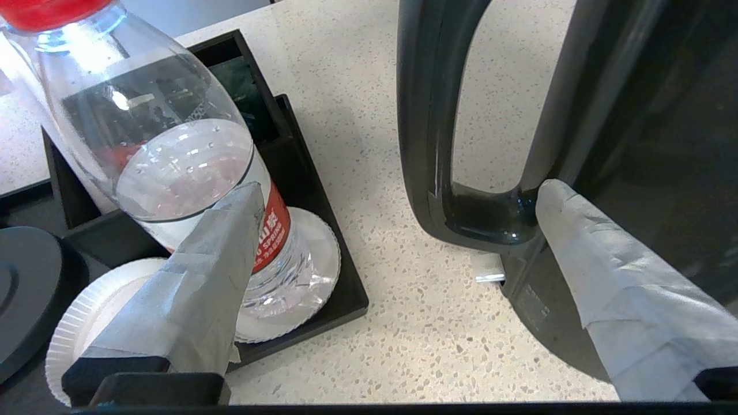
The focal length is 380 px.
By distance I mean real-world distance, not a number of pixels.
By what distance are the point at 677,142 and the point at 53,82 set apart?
18.8cm

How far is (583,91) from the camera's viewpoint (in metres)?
0.119

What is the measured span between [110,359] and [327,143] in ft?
0.984

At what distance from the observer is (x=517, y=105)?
35.0 cm

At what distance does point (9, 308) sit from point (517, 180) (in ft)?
1.294

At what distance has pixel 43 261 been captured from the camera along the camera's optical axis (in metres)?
0.290

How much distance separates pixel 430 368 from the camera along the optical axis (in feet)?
0.748

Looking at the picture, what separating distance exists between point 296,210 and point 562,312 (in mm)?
188

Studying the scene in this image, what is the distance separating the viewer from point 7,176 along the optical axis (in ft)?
1.303

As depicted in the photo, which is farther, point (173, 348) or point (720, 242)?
point (720, 242)

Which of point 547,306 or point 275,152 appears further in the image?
point 275,152

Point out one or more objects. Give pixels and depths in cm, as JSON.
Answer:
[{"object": "tray bottle", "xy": [172, 144], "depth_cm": 14.2}]

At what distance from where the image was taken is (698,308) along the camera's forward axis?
3.10 inches

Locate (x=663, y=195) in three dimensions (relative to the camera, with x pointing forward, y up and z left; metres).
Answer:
(0.115, 0.005, -0.092)

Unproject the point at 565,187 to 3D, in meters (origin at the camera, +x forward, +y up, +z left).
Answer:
(0.126, 0.009, -0.066)

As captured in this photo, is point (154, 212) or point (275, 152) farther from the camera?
point (275, 152)

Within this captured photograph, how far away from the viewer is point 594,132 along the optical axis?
0.121m

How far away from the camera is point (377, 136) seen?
1.150ft
